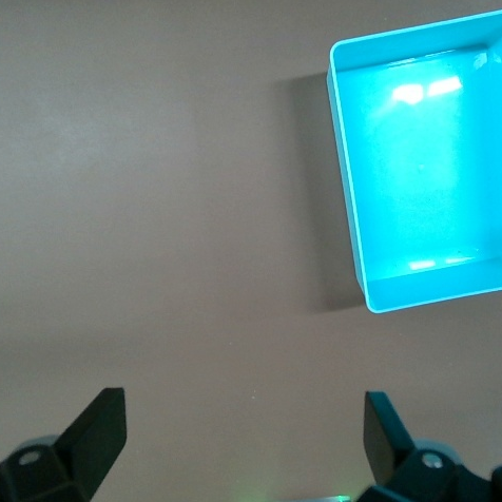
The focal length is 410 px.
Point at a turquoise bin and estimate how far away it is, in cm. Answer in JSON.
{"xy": [440, 105], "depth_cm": 56.3}
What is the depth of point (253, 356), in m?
0.632
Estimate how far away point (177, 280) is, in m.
0.606
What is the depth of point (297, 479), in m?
0.676
